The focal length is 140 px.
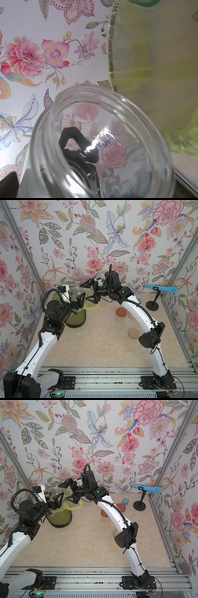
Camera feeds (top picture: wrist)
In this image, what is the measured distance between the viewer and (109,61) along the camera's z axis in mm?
299

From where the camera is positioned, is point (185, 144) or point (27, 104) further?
point (27, 104)

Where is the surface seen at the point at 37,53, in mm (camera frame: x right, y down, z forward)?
(-218, -150, 486)

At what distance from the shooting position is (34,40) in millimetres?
476

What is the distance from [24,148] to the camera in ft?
1.79

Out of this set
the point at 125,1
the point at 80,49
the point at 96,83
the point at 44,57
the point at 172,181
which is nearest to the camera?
the point at 172,181

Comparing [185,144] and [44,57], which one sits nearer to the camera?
[185,144]

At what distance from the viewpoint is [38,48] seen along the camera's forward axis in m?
0.48

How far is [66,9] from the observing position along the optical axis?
48.4cm

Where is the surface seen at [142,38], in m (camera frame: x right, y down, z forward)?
(0.083, -0.108, 0.284)

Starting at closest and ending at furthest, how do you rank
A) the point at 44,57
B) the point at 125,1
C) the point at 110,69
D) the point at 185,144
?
the point at 185,144 < the point at 125,1 < the point at 110,69 < the point at 44,57

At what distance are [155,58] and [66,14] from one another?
1.150 feet

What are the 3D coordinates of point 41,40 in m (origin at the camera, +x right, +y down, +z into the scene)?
(-0.202, -0.189, 0.481)

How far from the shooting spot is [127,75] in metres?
0.30

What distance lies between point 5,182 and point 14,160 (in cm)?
57.7

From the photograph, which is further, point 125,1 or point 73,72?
point 73,72

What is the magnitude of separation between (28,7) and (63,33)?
0.13 metres

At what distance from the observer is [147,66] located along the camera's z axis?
303 millimetres

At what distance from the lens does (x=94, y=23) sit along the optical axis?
1.715 feet

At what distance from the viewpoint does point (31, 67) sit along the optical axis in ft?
1.61

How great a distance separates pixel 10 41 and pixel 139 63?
0.42 meters

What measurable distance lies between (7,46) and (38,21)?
0.13 m

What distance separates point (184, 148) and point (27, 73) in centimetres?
50.0
